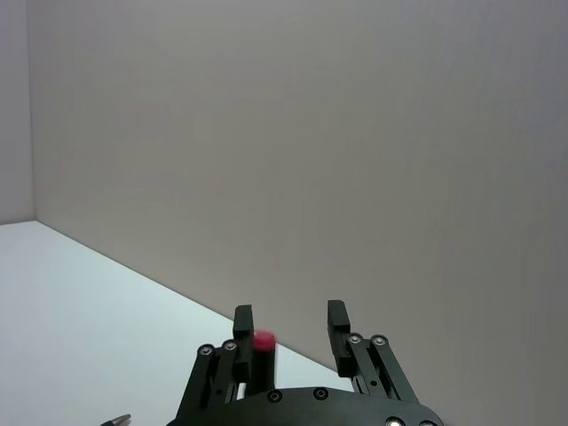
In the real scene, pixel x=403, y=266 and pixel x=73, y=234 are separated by 63.0 cm, point to point.
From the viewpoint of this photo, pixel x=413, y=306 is 35.5 cm away.
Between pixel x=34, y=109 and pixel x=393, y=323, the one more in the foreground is pixel x=393, y=323.
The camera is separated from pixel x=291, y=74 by 38.9 cm.
